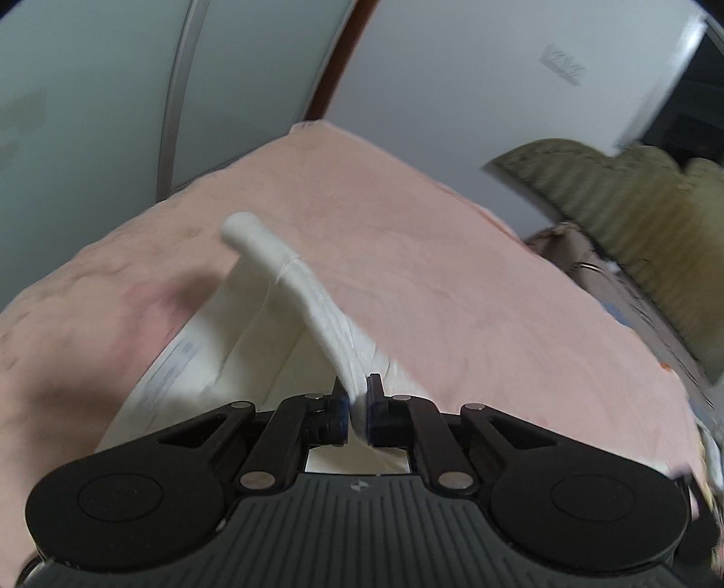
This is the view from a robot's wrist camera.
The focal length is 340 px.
<question>Where in the image can you see the pink bed? (Use NOT_FOUND if it's out of view.)</question>
<answer>[452, 271]</answer>
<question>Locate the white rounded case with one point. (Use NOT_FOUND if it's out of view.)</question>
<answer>NOT_FOUND</answer>
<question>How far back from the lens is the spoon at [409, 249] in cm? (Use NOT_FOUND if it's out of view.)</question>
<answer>NOT_FOUND</answer>
